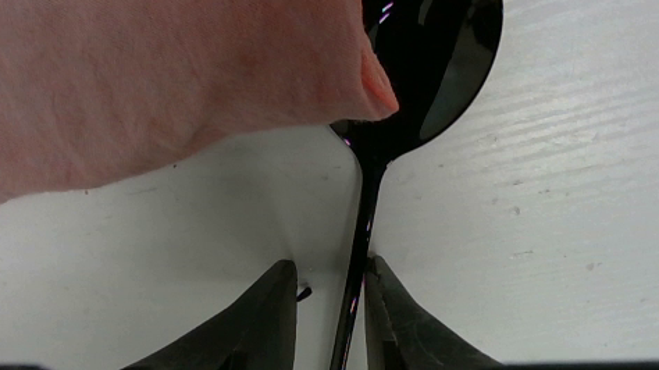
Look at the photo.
- what depth is the cloth located at (110,17) at
Tell me briefly.
- The depth of the cloth located at (110,17) is 9.6 centimetres.
- How far sideways must you move the gripper to be aligned with the cloth located at (110,17)? Tell me briefly.
- Taken left-right from the claw, the cloth located at (110,17) is located 3.7 centimetres left.
